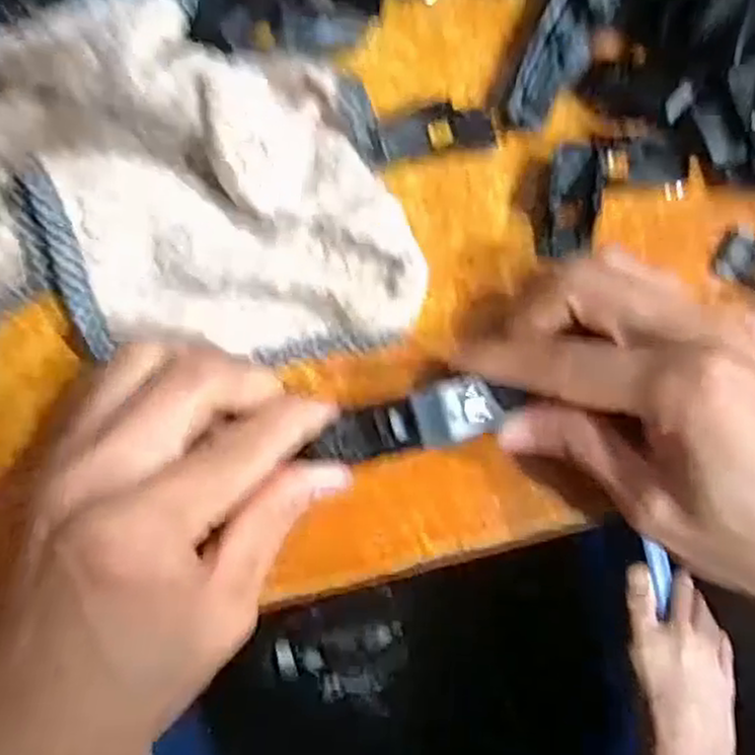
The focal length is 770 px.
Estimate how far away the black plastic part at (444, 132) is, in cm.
26.9
